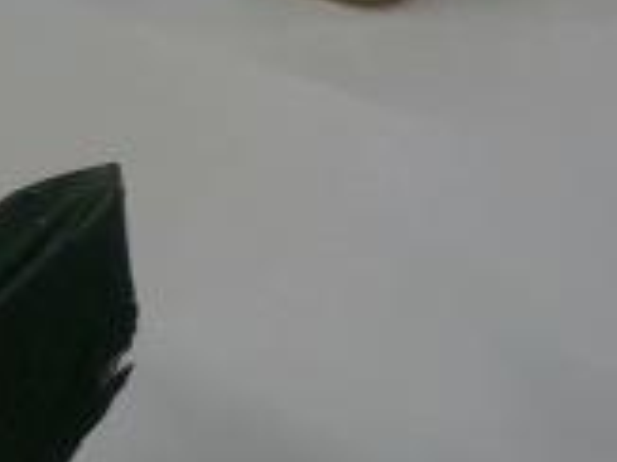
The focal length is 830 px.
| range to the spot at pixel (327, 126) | 0.253 metres. |
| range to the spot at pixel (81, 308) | 0.082 metres. |
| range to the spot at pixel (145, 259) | 0.218 metres. |
